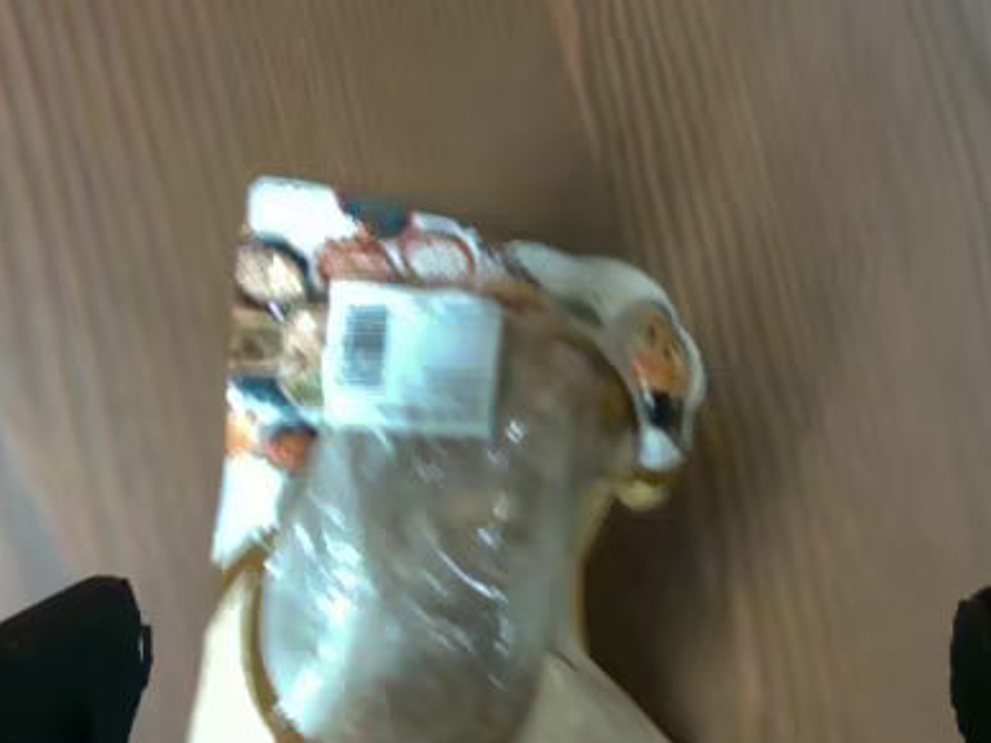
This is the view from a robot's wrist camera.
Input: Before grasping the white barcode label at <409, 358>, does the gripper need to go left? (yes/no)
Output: yes
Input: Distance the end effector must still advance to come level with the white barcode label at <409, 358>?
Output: around 137 millimetres
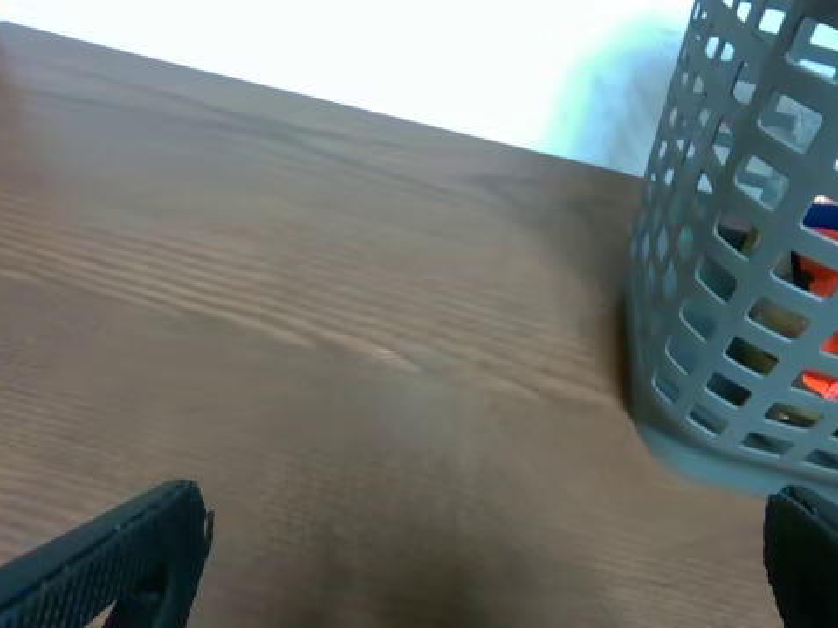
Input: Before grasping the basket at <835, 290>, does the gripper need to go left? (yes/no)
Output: no
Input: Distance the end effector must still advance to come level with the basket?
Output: around 115 millimetres
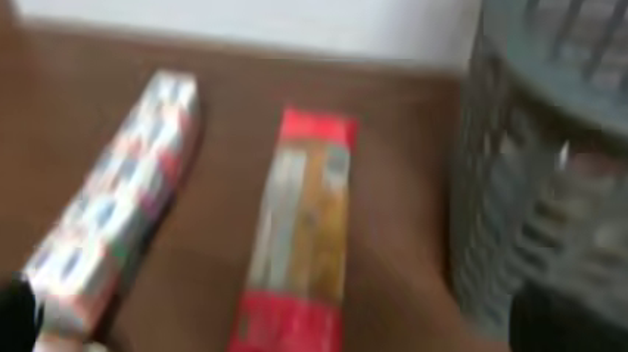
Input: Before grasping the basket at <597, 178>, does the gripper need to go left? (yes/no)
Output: no
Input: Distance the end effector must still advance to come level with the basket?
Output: around 117 millimetres
